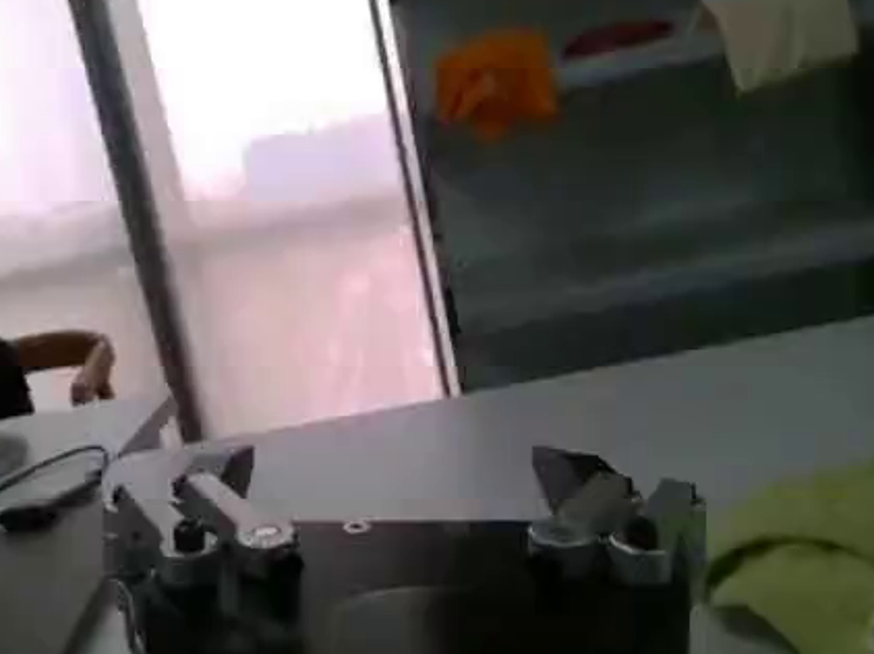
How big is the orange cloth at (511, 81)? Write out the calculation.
Real size ≈ 17.6 cm
Edge pixels: (438, 94), (551, 75)
Size in the image = √((551 − 438)² + (94 − 75)²) = 115 px
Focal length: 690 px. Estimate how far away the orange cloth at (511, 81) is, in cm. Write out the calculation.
Distance = focal length × real size ÷ size in the image = 690 × 17.6 ÷ 115 = 105.6 cm
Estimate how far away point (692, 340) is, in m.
1.482
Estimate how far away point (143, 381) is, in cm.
185.1
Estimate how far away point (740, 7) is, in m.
1.041
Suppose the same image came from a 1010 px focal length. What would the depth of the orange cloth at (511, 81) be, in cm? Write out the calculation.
Distance = focal length × real size ÷ size in the image = 1010 × 17.6 ÷ 115 = 154.6 cm
